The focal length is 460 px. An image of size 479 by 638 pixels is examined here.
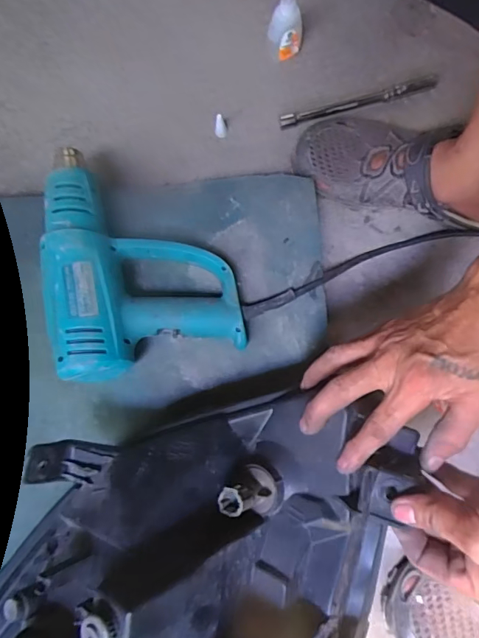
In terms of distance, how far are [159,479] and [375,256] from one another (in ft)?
1.131

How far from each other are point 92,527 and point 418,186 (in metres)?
0.439

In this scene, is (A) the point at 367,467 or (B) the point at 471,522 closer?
(B) the point at 471,522

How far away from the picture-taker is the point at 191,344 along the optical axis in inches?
19.09

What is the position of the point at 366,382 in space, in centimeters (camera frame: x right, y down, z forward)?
(9.2, 4.6, 33.7)

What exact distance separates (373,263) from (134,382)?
0.981ft

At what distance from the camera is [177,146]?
570 mm

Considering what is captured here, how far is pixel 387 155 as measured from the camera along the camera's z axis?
20.07 inches

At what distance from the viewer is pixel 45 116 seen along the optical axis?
0.588 meters

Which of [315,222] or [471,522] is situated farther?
[315,222]

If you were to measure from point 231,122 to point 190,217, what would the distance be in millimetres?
146

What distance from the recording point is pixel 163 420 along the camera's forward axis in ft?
1.561

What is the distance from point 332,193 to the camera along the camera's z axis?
0.531 metres

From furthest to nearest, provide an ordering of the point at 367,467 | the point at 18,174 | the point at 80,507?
the point at 18,174, the point at 80,507, the point at 367,467

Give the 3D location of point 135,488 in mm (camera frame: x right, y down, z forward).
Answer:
(-79, 129, 353)

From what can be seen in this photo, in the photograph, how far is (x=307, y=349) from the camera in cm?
49.0

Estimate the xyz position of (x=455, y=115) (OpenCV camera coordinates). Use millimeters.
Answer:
(265, -251, 571)

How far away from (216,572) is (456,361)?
0.219m

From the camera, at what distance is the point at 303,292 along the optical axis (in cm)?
48.5

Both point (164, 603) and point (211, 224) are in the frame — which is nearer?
point (164, 603)

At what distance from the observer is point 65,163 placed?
19.04 inches

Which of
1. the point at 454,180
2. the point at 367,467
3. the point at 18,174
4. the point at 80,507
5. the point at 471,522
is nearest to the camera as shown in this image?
the point at 471,522

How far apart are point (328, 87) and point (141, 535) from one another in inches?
21.43
